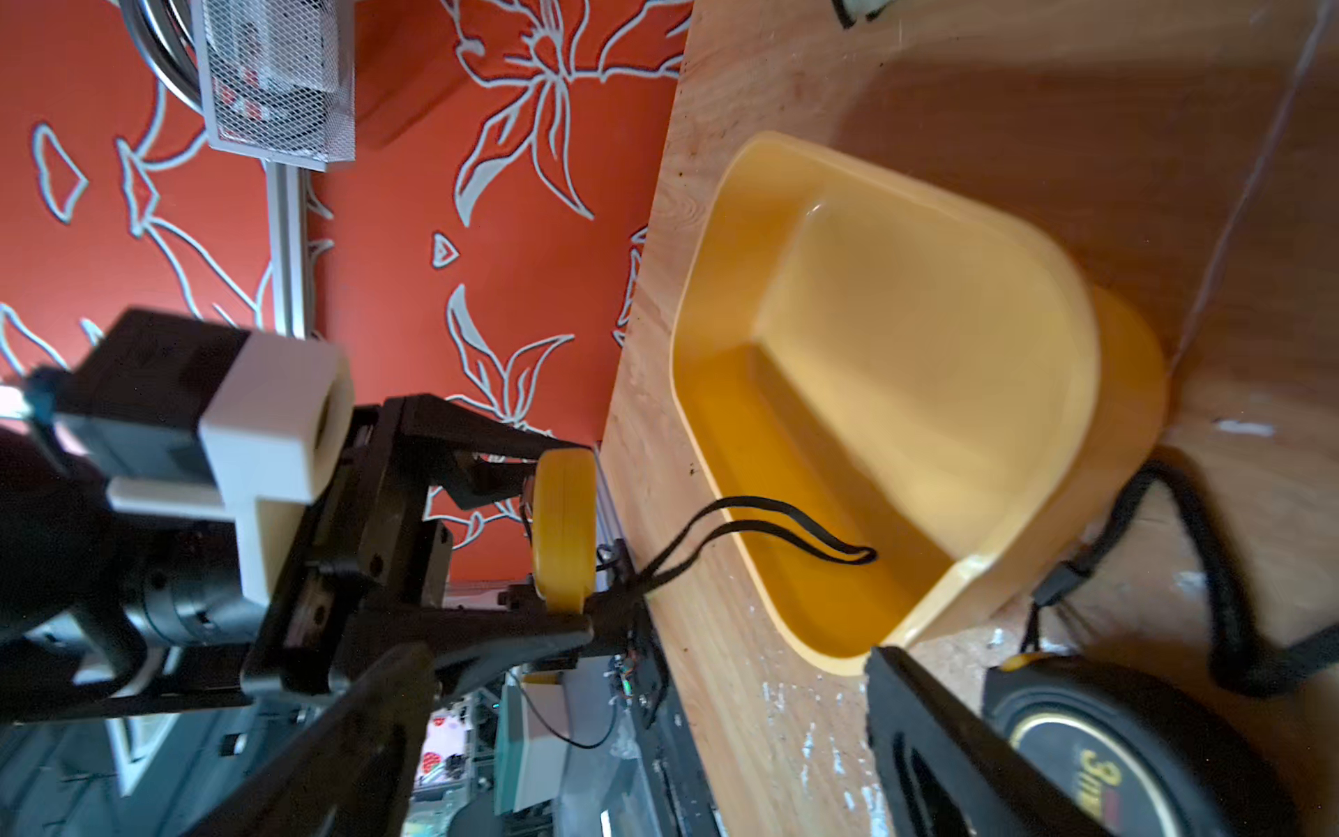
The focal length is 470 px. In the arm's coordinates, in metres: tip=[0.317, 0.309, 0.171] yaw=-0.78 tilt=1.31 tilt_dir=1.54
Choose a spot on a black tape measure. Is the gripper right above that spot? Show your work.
Black tape measure: pixel (1151, 762)
Where the gripper would land: (1112, 644)
Offset right in the picture ≈ 0.019 m
Offset up in the picture ≈ -0.021 m
Picture right, in the arm's axes = (cos(yaw), sin(yaw)) = (cos(-0.78), sin(-0.78)) = (0.711, -0.703)
Picture up, in the arm's axes = (-sin(yaw), cos(yaw)) = (0.703, 0.711)
Move = offset right · picture right + offset up · picture up = 0.019 · (0.711, -0.703) + (-0.021) · (0.703, 0.711) = (-0.001, -0.028) m
Goal = tip + move = (0.317, 0.309) + (-0.001, -0.028) = (0.316, 0.281) m
Distance to move = √((-0.001)² + (-0.028)²) = 0.028 m
Lined up (within 0.02 m)? 0.028 ≥ 0.02, so no
